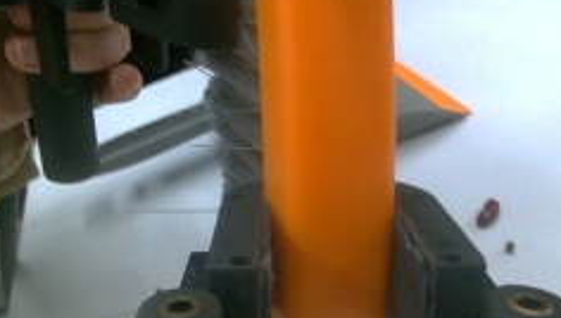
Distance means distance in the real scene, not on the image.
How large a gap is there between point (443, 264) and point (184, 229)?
0.27 meters

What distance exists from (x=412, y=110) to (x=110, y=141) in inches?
8.27

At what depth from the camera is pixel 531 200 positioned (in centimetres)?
25.7

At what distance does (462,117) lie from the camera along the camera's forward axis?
327mm

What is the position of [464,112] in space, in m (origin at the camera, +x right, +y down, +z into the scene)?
(0.115, -0.029, 0.326)

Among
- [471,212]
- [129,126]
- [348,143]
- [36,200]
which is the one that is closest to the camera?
[348,143]

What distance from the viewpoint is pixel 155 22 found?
0.12 meters

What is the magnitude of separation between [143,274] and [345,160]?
0.809 ft

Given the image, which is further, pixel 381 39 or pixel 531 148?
pixel 531 148

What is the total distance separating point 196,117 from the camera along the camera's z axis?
363mm

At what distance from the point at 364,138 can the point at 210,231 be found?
9.56 inches

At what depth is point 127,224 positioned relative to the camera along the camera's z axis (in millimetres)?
346

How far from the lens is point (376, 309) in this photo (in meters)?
0.09

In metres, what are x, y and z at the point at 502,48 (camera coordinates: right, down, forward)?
(0.162, -0.080, 0.382)

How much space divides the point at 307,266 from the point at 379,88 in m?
0.03

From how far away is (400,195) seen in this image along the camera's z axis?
9.7cm

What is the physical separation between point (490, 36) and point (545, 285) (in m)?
0.24

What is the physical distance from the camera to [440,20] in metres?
0.45

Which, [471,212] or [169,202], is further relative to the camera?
[169,202]

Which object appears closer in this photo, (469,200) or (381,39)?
(381,39)

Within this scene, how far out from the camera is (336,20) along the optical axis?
7.9 centimetres

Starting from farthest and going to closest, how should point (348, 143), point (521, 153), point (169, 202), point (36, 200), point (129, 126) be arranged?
1. point (129, 126)
2. point (36, 200)
3. point (169, 202)
4. point (521, 153)
5. point (348, 143)

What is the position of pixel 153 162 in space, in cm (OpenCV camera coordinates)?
(-9.9, 0.3, 40.3)
